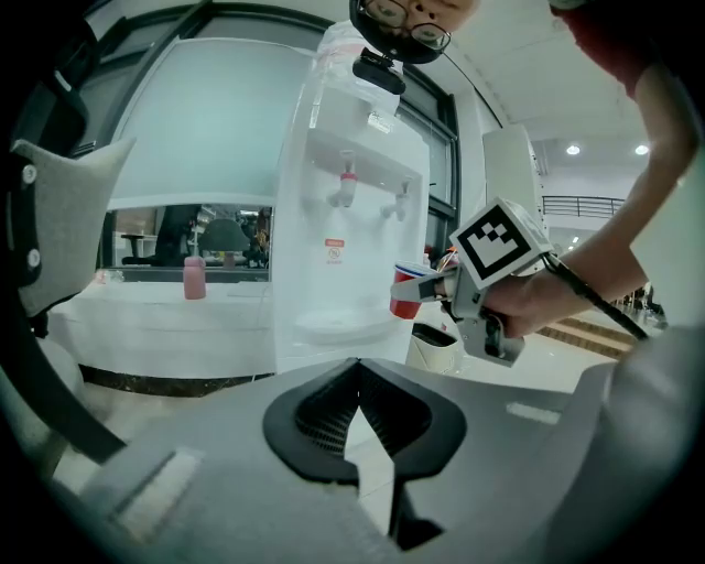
The Euclidean distance from the cup at (404, 310) to the spot at pixel (257, 173) measures 926mm.
Of the spot at pixel (225, 310) and the spot at pixel (357, 174), the more remote from the camera is the spot at pixel (225, 310).
Of the small bin at (432, 350) and the tray at (331, 325), the shallower in depth is the tray.
